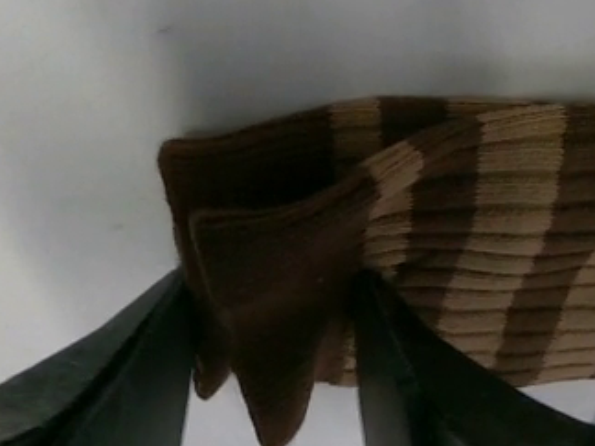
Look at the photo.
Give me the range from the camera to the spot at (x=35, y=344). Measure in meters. 0.17 meters
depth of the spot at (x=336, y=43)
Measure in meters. 0.11 meters
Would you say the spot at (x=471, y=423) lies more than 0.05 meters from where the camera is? yes
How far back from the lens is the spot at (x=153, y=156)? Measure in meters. 0.13 meters
